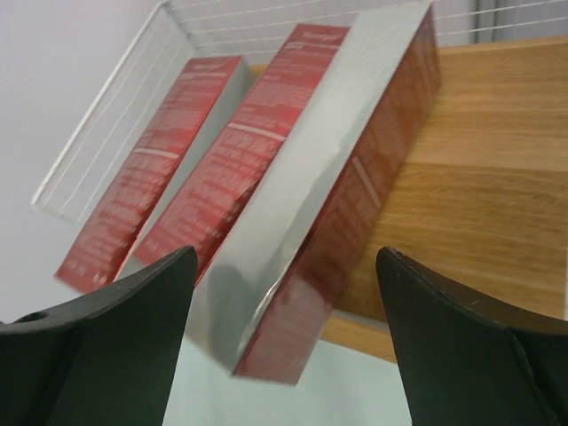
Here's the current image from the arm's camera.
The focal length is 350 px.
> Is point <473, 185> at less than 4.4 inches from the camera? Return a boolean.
False
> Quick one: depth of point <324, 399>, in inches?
Approx. 21.5 inches
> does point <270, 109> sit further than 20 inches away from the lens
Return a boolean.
False
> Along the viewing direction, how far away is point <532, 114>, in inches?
Approx. 7.5 inches
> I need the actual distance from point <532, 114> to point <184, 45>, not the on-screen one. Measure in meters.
Approx. 0.279 meters
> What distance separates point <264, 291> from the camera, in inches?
Approx. 5.7 inches
